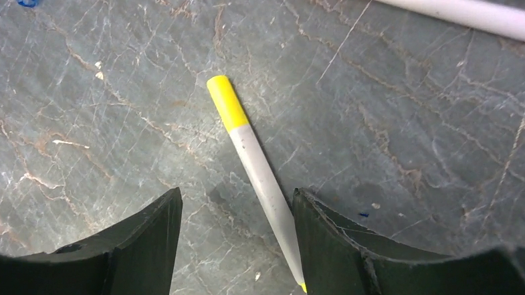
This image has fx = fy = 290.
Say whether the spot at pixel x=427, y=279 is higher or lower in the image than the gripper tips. lower
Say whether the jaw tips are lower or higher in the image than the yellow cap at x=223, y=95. lower
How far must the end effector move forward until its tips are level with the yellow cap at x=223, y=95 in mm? 45 millimeters
